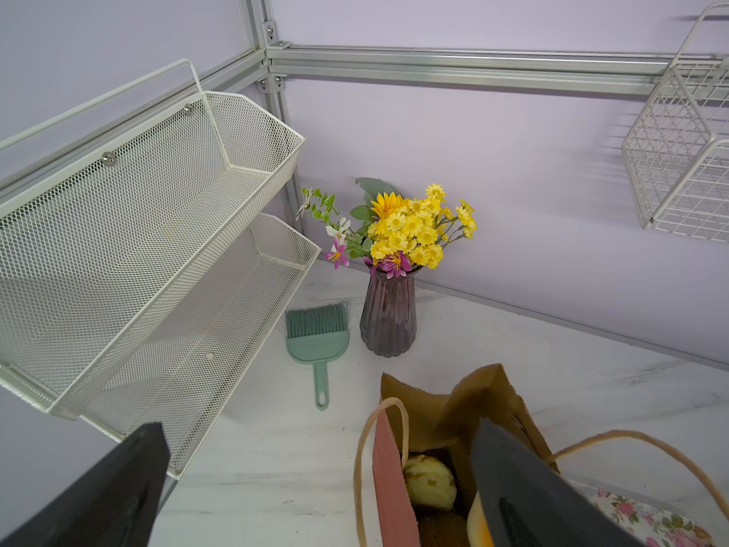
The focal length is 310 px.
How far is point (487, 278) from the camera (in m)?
0.606
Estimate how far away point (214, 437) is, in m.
0.497
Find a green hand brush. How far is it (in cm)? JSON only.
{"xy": [318, 337], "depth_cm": 59.4}
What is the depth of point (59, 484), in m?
0.370
